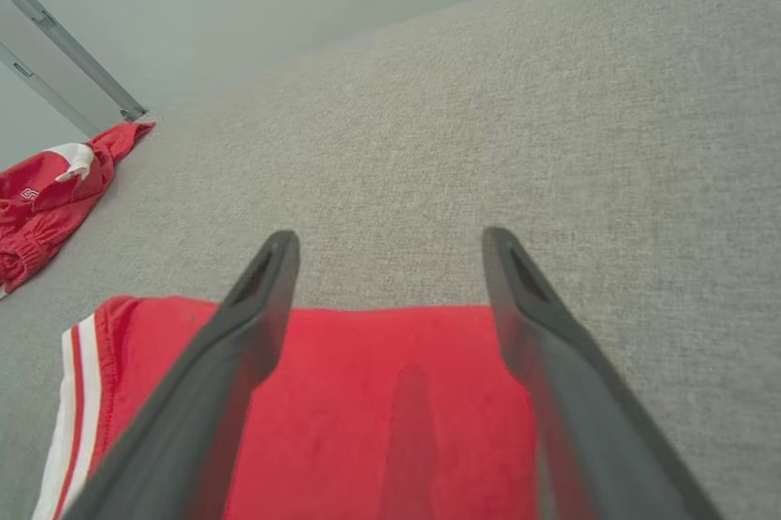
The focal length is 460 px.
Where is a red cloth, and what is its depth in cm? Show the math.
Pixel: (41, 195)
Edge pixels: (7, 170), (78, 226)
Size in the image = √((78 − 7)² + (226 − 170)²) = 90 px
True size ≈ 8.1 cm
Depth = focal length × true size ÷ size in the image = 460 × 8.1 ÷ 90 = 41.4 cm
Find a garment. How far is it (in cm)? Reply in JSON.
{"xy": [385, 458], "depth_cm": 14.7}
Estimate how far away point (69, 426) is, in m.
0.22
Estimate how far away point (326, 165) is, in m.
0.27
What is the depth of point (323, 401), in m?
0.17
